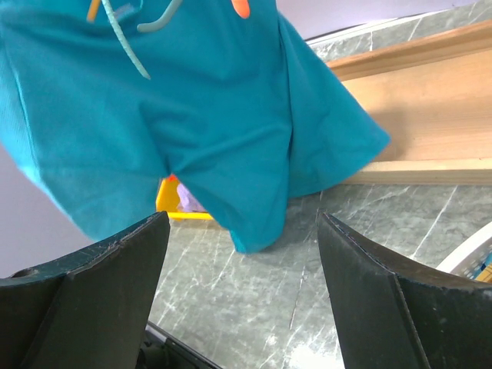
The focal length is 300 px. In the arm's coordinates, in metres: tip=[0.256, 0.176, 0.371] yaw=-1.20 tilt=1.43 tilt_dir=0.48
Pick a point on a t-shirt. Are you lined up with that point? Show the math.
T-shirt: pixel (214, 115)
Going straight down, the gripper lands at: (417, 304)
Offset right in the picture ≈ -0.117 m
Offset up in the picture ≈ 0.191 m
Picture right, in the arm's axes = (cos(yaw), sin(yaw)) = (cos(-1.20), sin(-1.20)) = (0.362, -0.932)
Picture up, in the arm's axes = (-sin(yaw), cos(yaw)) = (0.932, 0.362)
Move = offset right · picture right + offset up · picture up = -0.117 · (0.362, -0.932) + 0.191 · (0.932, 0.362) = (0.136, 0.178) m
New position = tip + move = (0.256, 0.176) + (0.136, 0.178) = (0.392, 0.354) m
Length of the move = √(0.136² + 0.178²) = 0.224 m
Lined up (within 0.02 m)? 0.224 ≥ 0.02, so no
